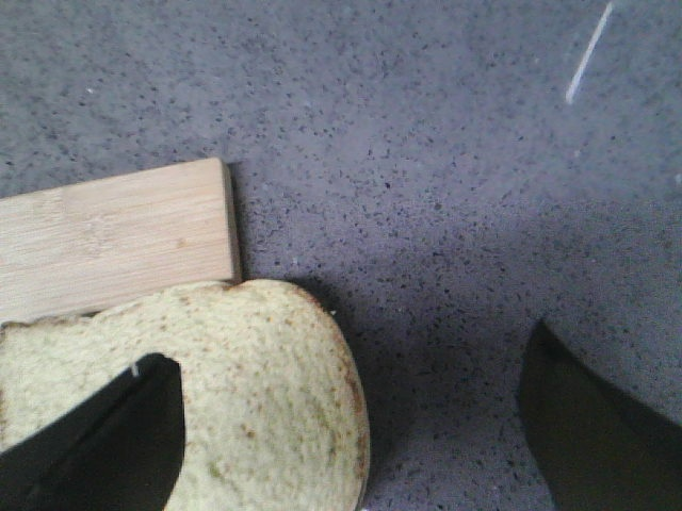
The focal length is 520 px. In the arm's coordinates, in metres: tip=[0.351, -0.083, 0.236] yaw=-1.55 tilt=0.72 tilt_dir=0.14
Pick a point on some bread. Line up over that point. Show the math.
Bread: at (278, 428)
Spot straight below the gripper: (380, 413)
Offset right in the image ≈ -0.038 m
Offset up in the image ≈ -0.006 m
Image right, in the arm's axes = (cos(yaw), sin(yaw)) = (cos(-1.55), sin(-1.55)) = (0.021, -1.000)
Image up, in the arm's axes = (-sin(yaw), cos(yaw)) = (1.000, 0.021)
Move = offset right × image right + offset up × image up = -0.038 × (0.021, -1.000) + (-0.006) × (1.000, 0.021) = (-0.007, 0.038) m
Target = tip + move = (0.351, -0.083) + (-0.007, 0.038) = (0.344, -0.045) m
Distance to move = √((-0.007)² + 0.038²) = 0.039 m
Lined up already (within 0.02 m)? 0.039 ≥ 0.02, so no
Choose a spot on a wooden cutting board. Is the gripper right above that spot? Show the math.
Wooden cutting board: at (86, 247)
Spot straight below the gripper: (380, 413)
Offset right in the image ≈ -0.136 m
Offset up in the image ≈ 0.078 m
Image right, in the arm's axes = (cos(yaw), sin(yaw)) = (cos(-1.55), sin(-1.55)) = (0.021, -1.000)
Image up, in the arm's axes = (-sin(yaw), cos(yaw)) = (1.000, 0.021)
Move = offset right × image right + offset up × image up = -0.136 × (0.021, -1.000) + 0.078 × (1.000, 0.021) = (0.075, 0.138) m
Target = tip + move = (0.351, -0.083) + (0.075, 0.138) = (0.426, 0.055) m
Distance to move = √(0.075² + 0.138²) = 0.157 m
Lined up (within 0.02 m)? 0.157 ≥ 0.02, so no
